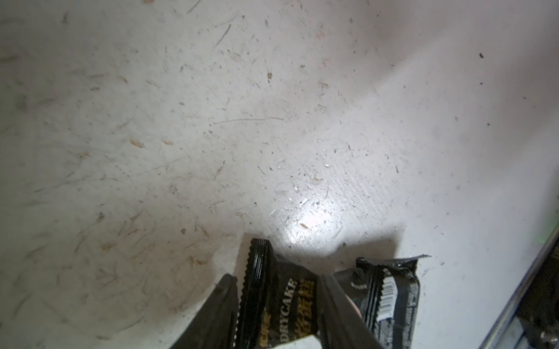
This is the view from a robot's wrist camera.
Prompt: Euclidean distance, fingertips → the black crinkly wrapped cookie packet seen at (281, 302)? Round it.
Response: 1 centimeter from the fingertips.

